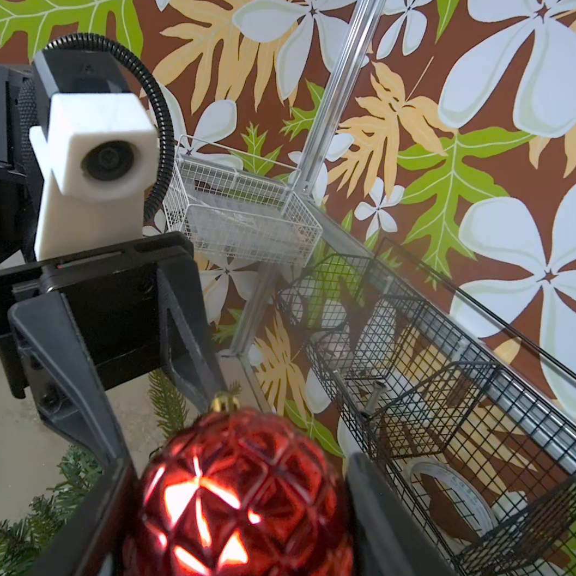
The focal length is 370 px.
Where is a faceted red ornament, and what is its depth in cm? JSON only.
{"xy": [239, 530], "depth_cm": 7.0}
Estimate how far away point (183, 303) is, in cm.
16.9
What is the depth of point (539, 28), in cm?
40.7
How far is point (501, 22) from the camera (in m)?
0.447
